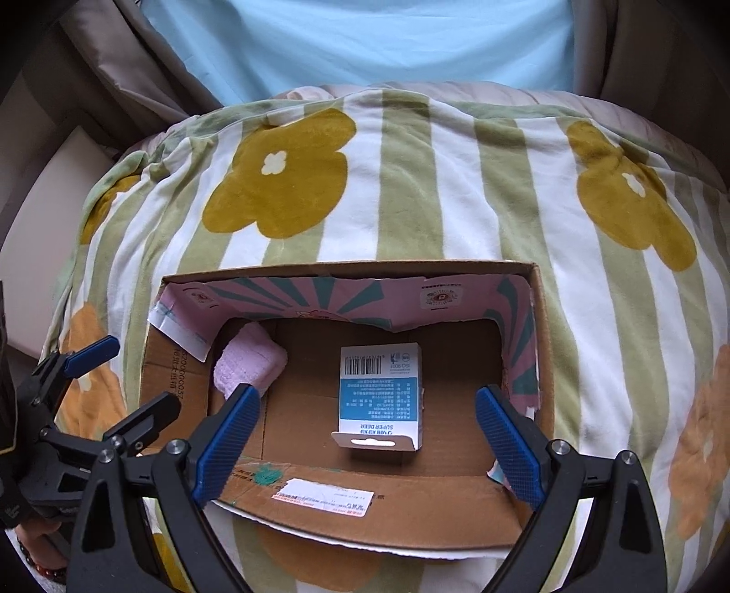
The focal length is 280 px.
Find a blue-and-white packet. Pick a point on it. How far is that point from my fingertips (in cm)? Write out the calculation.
Where the fingertips would meet: pixel (367, 388), depth ~ 12.9 cm
Blue-and-white packet: pixel (381, 397), depth ~ 21.3 cm
Forward = object depth - fingertip depth = 21.3 - 12.9 = 8.4 cm
Right of the fingertips ~ 1.2 cm
Down from the fingertips ~ 3.1 cm
Distance = sqrt(forward**2 + right**2 + down**2) = sqrt(8.4**2 + 1.2**2 + 3.1**2) = 9.0 cm
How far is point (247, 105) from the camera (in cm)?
42.6
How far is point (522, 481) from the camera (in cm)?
6.5
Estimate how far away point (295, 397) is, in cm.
25.5
